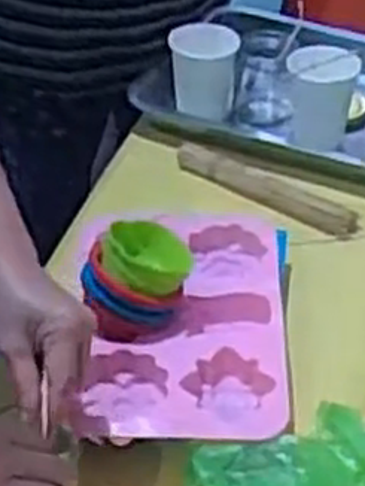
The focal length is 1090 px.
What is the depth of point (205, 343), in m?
0.83
